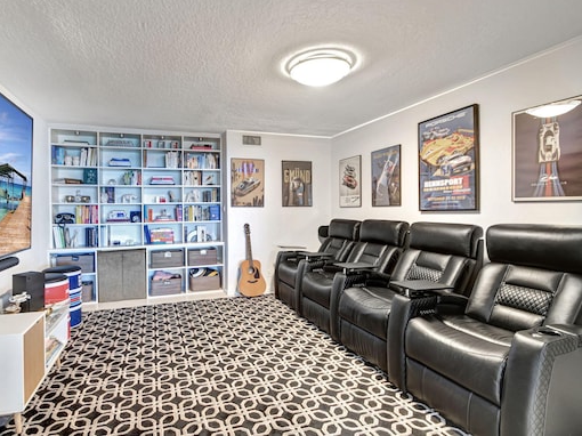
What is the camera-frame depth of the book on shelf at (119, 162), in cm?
445.7
